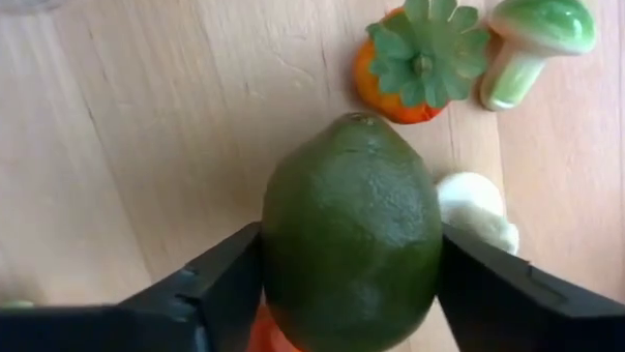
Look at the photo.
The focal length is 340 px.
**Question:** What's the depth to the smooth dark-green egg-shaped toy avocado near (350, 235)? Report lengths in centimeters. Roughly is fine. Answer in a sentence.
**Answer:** The distance between the lens and the smooth dark-green egg-shaped toy avocado near (350, 235) is 8 centimeters.

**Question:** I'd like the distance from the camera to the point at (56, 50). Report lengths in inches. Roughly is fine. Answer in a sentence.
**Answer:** The point at (56, 50) lies at roughly 4 inches from the camera.

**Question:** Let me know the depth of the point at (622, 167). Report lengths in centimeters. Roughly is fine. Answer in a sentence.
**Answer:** Relative to the camera, the point at (622, 167) sits at a depth of 13 centimeters.

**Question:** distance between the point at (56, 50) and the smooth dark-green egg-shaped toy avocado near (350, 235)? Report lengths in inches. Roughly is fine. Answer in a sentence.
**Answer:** The 3D distance between the point at (56, 50) and the smooth dark-green egg-shaped toy avocado near (350, 235) comes to 5 inches.

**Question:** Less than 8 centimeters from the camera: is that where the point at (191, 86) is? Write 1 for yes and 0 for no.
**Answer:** 0

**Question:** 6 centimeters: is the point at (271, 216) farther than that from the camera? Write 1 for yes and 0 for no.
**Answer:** 1

